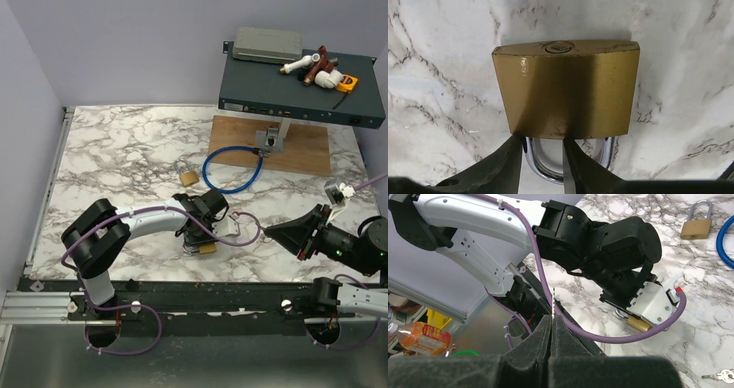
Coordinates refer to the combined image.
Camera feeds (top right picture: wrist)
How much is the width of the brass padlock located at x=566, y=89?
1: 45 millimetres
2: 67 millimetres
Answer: 2
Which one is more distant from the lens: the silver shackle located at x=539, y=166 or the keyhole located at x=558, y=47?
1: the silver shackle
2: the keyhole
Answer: 1
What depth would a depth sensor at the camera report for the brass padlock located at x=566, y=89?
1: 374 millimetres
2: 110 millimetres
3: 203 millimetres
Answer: 2
